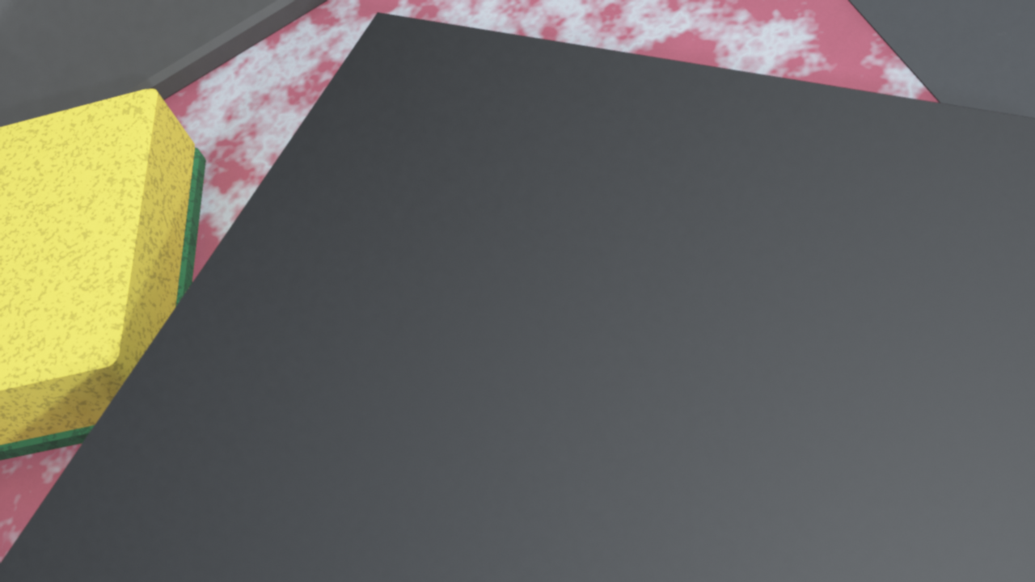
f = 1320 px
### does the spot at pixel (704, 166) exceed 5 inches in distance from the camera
yes

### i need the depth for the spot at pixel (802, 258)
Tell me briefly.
Depth: 10.1 inches.

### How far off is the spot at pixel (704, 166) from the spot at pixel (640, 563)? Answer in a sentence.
It's about 3.5 inches.

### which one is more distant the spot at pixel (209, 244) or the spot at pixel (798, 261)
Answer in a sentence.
The spot at pixel (209, 244) sits farther back.

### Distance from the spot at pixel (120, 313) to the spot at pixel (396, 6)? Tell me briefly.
About 5.5 inches, straight-line.

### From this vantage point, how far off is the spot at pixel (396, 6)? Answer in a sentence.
The spot at pixel (396, 6) sits about 16.1 inches away.

